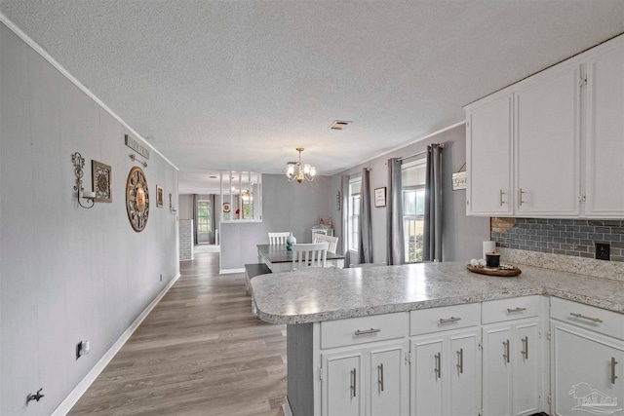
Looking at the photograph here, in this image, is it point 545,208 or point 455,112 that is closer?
point 545,208

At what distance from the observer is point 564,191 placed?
73.2 inches

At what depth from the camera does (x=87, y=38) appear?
1.60 metres

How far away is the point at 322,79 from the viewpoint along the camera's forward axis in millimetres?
2102

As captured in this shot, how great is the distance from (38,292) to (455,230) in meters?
3.67

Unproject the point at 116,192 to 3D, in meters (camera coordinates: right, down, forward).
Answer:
(-1.98, -0.16, 2.85)

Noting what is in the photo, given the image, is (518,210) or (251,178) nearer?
(518,210)

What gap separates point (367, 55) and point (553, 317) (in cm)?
198

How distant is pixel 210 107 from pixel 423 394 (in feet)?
8.92

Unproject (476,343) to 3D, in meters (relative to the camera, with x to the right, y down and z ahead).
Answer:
(0.95, 0.78, 1.62)

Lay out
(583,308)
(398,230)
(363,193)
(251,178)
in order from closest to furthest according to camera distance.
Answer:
(583,308), (398,230), (363,193), (251,178)

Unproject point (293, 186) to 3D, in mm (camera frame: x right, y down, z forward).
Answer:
(-454, -539, 7090)

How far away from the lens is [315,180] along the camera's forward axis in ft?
23.8

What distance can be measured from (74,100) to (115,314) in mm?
1988

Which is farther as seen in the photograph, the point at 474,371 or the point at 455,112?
the point at 455,112

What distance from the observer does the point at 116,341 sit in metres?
2.81

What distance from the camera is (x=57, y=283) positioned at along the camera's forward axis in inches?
73.9

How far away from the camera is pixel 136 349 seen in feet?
9.44

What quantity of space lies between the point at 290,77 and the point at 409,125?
1.75 metres

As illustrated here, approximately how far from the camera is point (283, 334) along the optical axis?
3281mm

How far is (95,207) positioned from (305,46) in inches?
86.0

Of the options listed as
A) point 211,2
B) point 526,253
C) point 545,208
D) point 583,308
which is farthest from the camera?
point 526,253

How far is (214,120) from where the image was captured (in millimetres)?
2994
